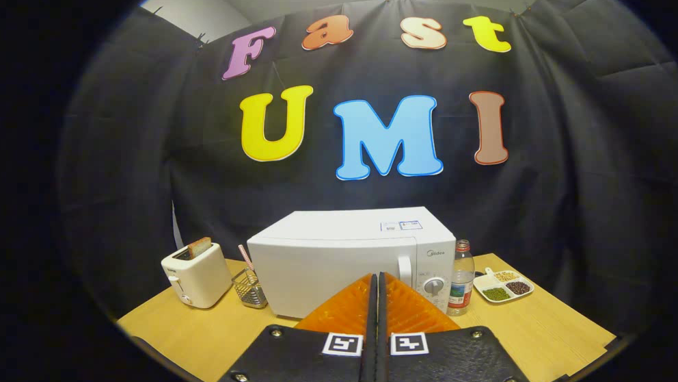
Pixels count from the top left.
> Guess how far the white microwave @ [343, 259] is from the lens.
372 millimetres
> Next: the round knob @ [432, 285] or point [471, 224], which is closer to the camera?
the round knob @ [432, 285]
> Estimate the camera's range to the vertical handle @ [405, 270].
343 millimetres
